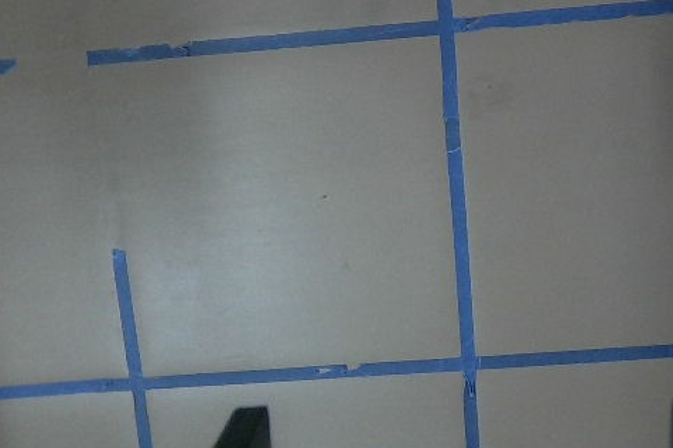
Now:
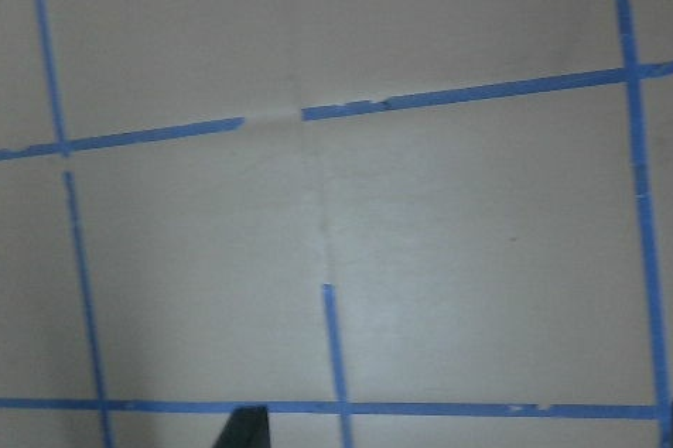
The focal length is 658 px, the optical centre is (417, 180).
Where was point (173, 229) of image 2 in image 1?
out of view
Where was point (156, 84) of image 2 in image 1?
out of view
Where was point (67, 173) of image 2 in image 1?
out of view
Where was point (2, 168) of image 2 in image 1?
out of view
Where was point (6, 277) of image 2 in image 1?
out of view
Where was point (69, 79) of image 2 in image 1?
out of view
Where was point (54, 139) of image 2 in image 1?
out of view
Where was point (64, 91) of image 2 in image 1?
out of view
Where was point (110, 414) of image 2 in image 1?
out of view
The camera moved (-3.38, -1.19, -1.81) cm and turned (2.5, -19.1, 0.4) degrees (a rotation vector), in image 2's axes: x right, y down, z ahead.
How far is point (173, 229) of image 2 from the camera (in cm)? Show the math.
Match in image 1: out of view, so can't triangulate
Estimated depth ≈ 60.5 cm
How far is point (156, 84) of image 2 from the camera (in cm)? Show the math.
Match in image 1: out of view, so can't triangulate
Estimated depth ≈ 60.0 cm
